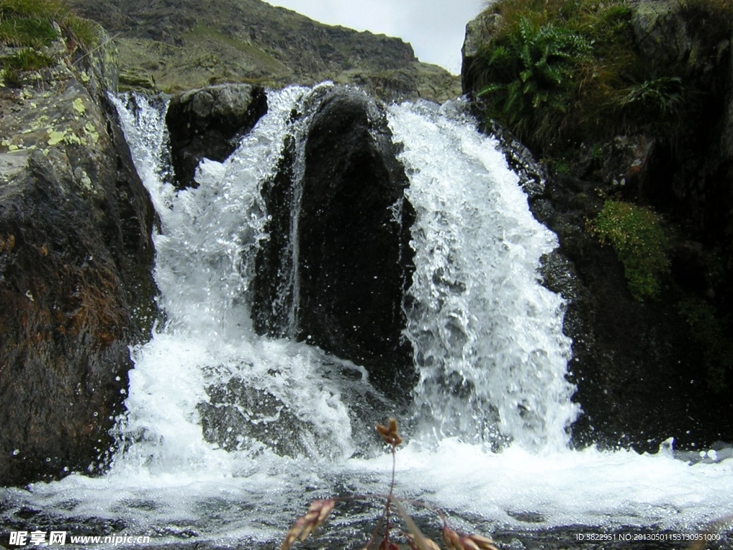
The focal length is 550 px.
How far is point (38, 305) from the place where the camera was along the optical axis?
180 inches

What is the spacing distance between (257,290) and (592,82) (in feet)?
18.5

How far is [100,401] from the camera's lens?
498 cm

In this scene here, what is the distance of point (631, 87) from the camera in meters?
7.49

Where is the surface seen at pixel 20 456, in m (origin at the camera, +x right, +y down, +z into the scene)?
(-2.68, 1.41, 4.24)

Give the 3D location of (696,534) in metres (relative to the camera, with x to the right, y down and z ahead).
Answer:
(2.02, 1.59, 3.36)

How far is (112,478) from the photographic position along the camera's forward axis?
4556 millimetres

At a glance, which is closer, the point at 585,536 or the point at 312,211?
the point at 585,536

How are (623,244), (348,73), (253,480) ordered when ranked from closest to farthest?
(253,480) < (623,244) < (348,73)

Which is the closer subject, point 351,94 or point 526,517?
point 526,517

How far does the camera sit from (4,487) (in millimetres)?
4071

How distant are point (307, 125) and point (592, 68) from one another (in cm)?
431

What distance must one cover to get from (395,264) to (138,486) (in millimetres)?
3680

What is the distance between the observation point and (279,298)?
23.5 ft

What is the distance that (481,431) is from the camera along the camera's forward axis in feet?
19.3

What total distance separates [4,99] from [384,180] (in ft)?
13.9

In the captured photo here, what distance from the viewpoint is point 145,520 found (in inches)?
140

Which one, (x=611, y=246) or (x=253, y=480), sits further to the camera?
(x=611, y=246)

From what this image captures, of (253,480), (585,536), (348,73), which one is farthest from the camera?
(348,73)

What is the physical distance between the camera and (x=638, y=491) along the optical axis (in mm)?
4282

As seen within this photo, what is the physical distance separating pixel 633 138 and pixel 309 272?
467 centimetres

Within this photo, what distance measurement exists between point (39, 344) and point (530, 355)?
4823 mm

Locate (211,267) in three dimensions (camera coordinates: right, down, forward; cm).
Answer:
(-200, -9, 707)
